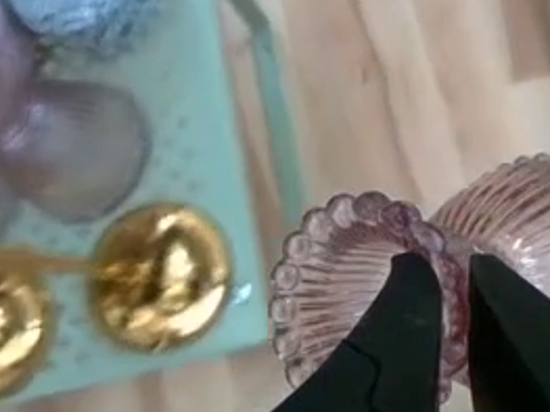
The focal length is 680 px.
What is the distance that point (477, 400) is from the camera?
9.0 cm

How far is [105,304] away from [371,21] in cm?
26.1

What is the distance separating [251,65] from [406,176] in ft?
0.444

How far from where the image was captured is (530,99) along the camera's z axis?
0.422 m

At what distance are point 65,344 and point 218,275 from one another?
0.261 feet

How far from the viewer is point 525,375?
0.224 ft

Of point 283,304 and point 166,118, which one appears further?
point 166,118

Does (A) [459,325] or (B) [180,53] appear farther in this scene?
(B) [180,53]

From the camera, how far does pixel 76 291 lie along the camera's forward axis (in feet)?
1.102

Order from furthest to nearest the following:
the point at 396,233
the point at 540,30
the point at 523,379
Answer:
the point at 540,30
the point at 396,233
the point at 523,379

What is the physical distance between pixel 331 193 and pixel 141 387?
0.571 feet

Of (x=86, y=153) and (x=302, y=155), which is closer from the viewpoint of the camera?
(x=86, y=153)

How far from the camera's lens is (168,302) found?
311 mm

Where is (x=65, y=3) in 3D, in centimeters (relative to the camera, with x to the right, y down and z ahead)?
(-9.1, -9.0, 31.9)

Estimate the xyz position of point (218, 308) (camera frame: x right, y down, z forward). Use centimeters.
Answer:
(-2.3, 4.5, 31.0)

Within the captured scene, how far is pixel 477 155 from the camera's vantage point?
16.75 inches

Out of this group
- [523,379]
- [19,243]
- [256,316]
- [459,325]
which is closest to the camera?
[523,379]

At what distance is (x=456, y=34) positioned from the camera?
0.444 meters

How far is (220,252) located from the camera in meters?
0.312

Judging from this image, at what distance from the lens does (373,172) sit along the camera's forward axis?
444 mm

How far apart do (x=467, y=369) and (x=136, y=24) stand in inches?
10.94

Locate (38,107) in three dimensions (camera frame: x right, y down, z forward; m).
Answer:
(-0.098, -0.042, 0.309)
